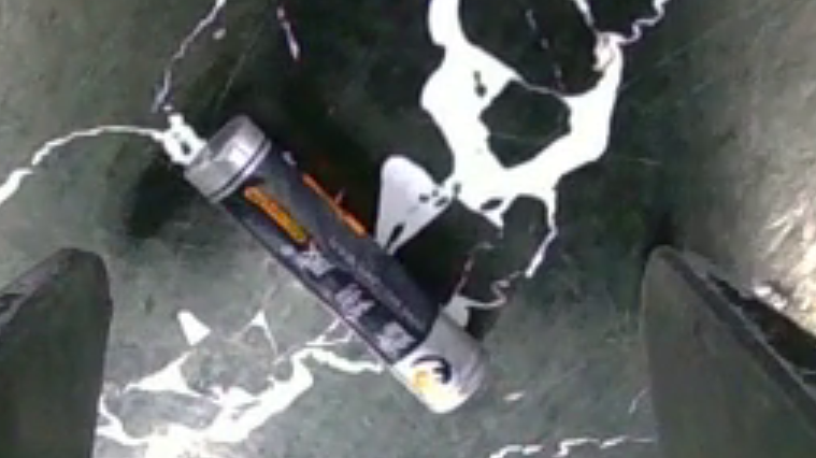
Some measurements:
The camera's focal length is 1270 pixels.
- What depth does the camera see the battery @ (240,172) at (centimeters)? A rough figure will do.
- It's 15 centimeters away.
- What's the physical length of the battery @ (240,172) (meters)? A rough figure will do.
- Maybe 0.05 meters.
